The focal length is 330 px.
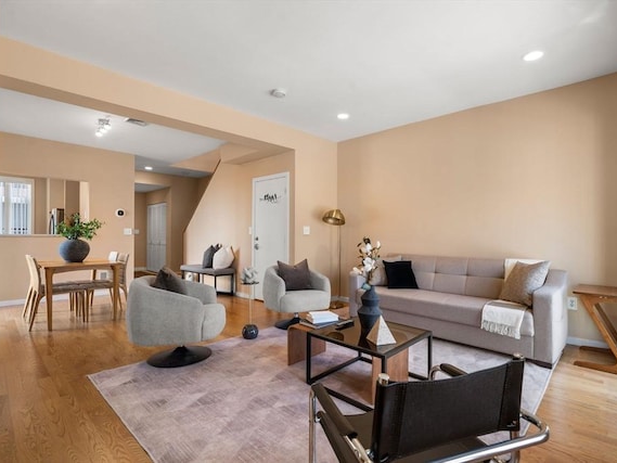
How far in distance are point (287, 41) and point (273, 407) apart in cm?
267

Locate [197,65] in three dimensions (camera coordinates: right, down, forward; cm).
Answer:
(-97, -146, 296)

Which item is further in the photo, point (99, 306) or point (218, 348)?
point (99, 306)

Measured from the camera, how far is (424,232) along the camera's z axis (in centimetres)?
439

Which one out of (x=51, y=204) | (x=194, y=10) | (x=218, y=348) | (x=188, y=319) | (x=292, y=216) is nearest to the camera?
(x=194, y=10)

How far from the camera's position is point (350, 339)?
2311mm

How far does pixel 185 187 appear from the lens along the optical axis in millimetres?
9028

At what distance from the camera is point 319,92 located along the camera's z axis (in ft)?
11.5

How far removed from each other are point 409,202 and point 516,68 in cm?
199

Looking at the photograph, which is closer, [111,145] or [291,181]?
[291,181]

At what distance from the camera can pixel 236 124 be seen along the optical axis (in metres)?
4.02

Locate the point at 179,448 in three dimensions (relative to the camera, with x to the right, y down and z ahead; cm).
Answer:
(-69, 116, 180)

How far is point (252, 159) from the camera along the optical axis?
5596mm

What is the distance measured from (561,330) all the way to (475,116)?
98.4 inches

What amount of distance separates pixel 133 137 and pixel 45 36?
287 cm

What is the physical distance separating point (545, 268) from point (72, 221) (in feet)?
18.0

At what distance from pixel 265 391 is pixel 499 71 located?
3.41 metres

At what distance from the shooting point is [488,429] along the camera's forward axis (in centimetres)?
102

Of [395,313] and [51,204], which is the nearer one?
[395,313]

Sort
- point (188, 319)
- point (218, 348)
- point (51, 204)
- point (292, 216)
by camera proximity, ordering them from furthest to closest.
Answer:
point (51, 204), point (292, 216), point (218, 348), point (188, 319)

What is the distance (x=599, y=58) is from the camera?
2761 millimetres

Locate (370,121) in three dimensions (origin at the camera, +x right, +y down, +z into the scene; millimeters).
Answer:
(840, -1480, 4450)

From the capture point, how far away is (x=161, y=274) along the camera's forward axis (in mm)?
2938
